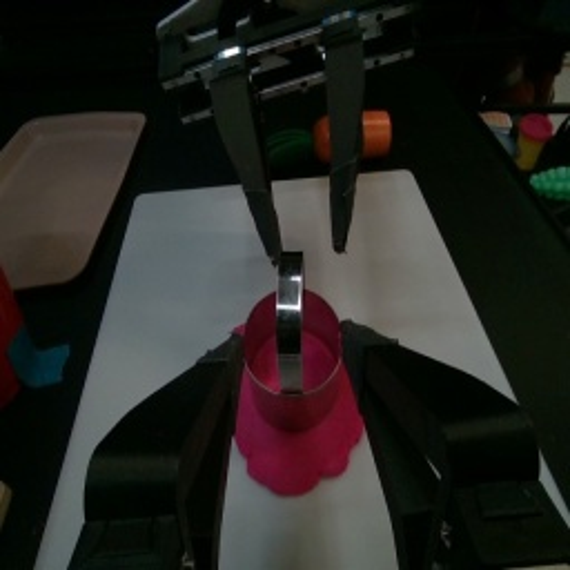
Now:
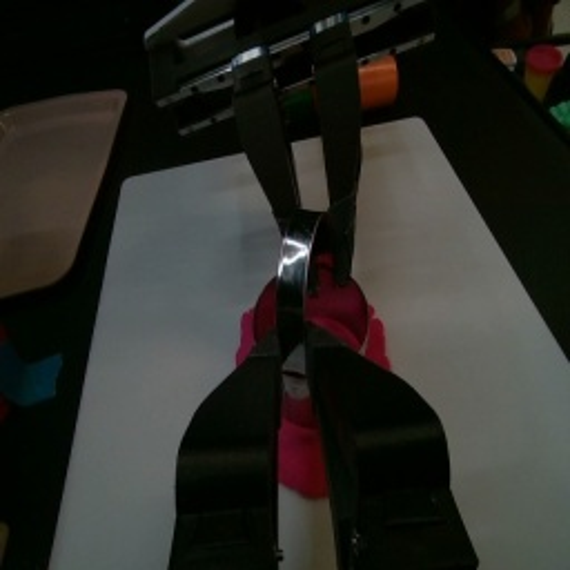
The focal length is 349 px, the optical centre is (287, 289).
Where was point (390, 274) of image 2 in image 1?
[370, 308]
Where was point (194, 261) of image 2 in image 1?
[195, 276]
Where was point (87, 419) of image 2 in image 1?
[89, 405]
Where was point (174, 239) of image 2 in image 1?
[179, 254]
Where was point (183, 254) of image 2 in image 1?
[186, 269]
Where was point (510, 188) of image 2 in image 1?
[486, 243]
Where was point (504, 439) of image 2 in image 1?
hidden
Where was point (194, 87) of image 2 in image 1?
moved
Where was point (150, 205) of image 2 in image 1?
[159, 221]
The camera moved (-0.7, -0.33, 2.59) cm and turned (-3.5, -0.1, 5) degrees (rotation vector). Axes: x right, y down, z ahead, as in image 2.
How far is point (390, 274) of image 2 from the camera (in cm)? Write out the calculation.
Same point in image 1: (370, 308)
Lens distortion: small
Corrected for the turn = (370, 308) rotated by (3.5, 0.1, -5) degrees = (371, 279)
Shift in x = 371 - 390 = -19 px
Pixels from centre = 371 - 287 = 84 px
Depth = (focal length * move right - pixels from centre * move ahead) / shift = (349 * (-0.7) - 84 * 2.59) / (-19) = (-244.3 - 217.56) / (-19) = -461.86 / (-19) = 24.3 cm
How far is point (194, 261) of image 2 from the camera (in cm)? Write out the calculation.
Same point in image 1: (195, 276)
Lens distortion: small, but non-square pixels can throw off triangulation
Depth ~ 25.3 cm
